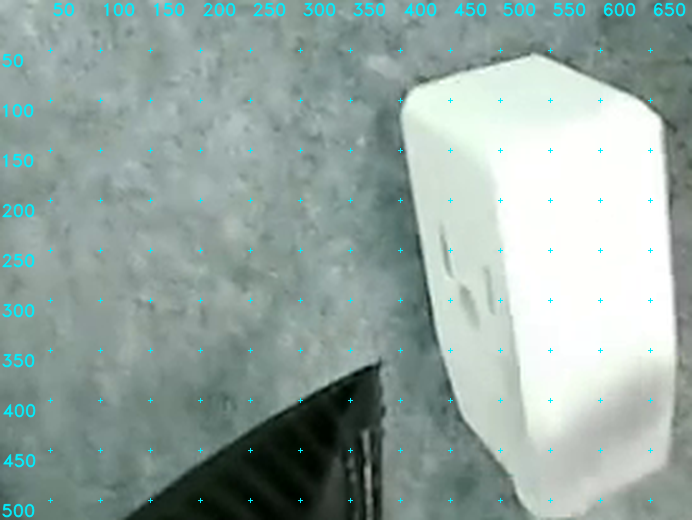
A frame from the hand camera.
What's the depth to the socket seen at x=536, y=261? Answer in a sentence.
Measured from the camera, the socket seen at x=536, y=261 is 11.8 cm away.
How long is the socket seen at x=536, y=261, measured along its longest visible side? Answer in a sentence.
In real life, the socket seen at x=536, y=261 is about 5.4 cm long.
